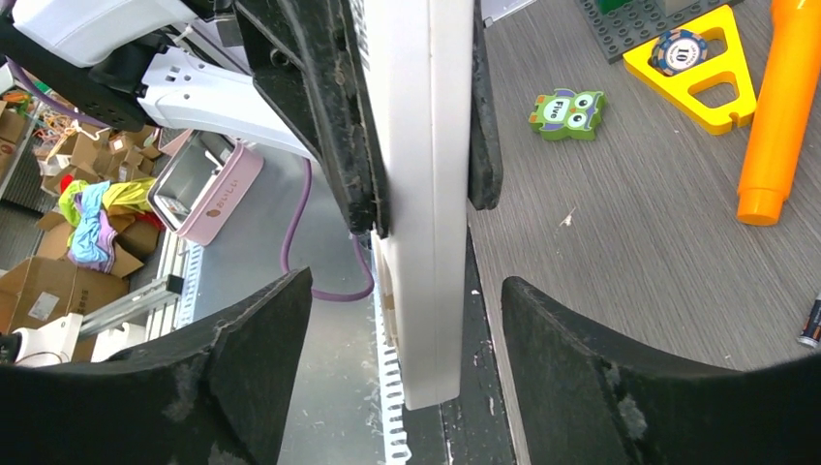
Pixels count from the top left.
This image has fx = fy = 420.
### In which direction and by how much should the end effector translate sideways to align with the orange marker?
Right 30.3 centimeters

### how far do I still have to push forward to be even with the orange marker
23.2 centimeters

